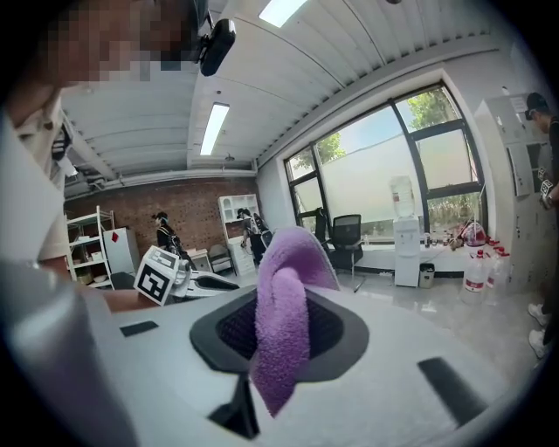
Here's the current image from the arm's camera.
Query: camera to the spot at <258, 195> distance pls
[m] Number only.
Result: 4.09
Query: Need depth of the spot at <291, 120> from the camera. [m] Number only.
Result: 2.20
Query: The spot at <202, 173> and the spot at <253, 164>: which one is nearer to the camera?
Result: spot at <202, 173>
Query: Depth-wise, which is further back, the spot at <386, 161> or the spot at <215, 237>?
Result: spot at <215, 237>
